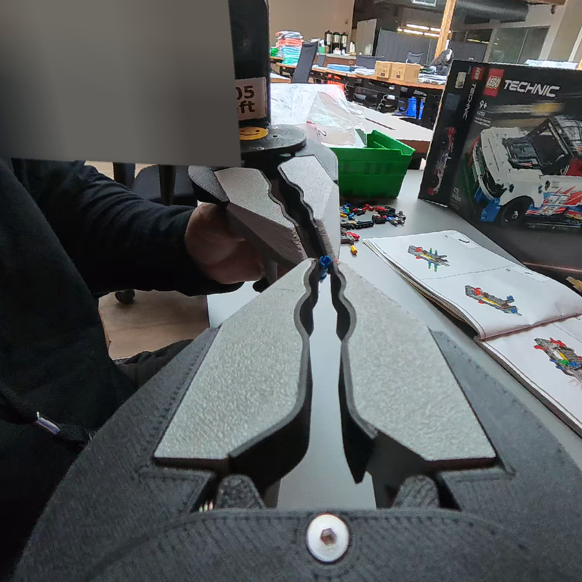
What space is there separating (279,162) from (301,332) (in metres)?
0.165

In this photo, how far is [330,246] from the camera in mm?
160

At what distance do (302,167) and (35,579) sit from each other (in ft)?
0.665

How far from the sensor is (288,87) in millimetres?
760

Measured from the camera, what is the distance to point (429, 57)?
459.8 cm

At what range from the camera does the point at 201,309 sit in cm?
155.3

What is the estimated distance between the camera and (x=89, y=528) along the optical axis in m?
0.057

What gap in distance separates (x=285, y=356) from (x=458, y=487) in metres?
0.046

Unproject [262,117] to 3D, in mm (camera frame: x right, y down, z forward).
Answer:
(-19, -126, 260)

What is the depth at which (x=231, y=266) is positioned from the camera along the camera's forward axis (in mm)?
287

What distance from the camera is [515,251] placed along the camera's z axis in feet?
1.790

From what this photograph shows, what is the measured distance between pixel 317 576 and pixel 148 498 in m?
0.031

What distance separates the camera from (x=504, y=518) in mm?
52

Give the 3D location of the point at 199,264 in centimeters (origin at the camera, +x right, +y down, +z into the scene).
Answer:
(-7.4, -2.3, 30.1)

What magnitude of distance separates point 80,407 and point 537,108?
0.670 m

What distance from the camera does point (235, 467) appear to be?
0.064 metres

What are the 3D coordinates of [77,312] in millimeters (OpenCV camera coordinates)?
(-163, 16, 290)
